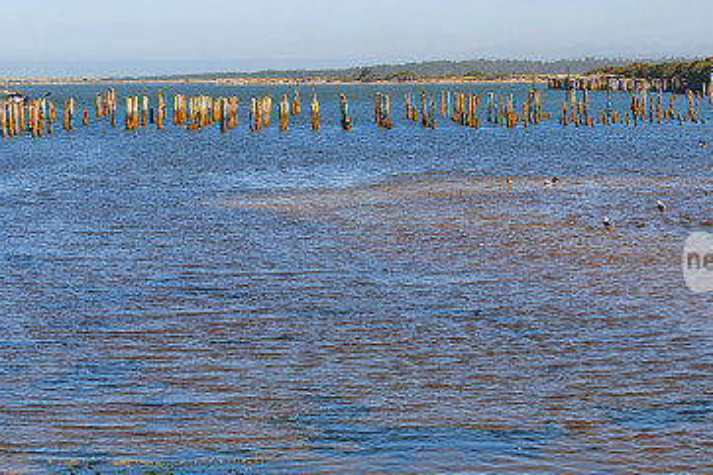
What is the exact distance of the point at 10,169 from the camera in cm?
4985

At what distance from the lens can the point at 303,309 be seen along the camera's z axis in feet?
58.8

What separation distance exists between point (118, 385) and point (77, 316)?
4.54 m

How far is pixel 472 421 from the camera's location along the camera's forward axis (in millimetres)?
11766

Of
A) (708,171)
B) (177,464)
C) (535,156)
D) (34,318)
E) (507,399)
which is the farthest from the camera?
(535,156)

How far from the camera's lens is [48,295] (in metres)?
19.6

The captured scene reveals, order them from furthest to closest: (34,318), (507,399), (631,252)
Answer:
(631,252), (34,318), (507,399)

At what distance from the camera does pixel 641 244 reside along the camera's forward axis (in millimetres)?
25280

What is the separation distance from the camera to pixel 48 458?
1055 centimetres

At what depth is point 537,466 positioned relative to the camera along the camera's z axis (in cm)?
1022

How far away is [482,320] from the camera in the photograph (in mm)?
16988

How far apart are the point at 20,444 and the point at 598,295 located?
10.6m

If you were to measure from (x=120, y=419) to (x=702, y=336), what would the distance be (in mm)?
7745

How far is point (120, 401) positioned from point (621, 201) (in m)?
24.9

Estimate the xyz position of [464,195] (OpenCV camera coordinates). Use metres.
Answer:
(3.24, -1.26, 37.17)

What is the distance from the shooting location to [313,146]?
65009 mm

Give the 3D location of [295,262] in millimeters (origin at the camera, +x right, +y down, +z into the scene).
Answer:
(-1148, 465, 23133)

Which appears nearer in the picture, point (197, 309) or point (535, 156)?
point (197, 309)

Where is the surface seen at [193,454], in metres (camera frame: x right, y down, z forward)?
(-1.42, 1.89, 10.66)

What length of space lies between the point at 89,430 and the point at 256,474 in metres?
2.22

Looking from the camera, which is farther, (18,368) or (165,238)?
(165,238)

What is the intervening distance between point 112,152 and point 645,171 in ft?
88.8

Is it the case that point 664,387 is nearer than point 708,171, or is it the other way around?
point 664,387
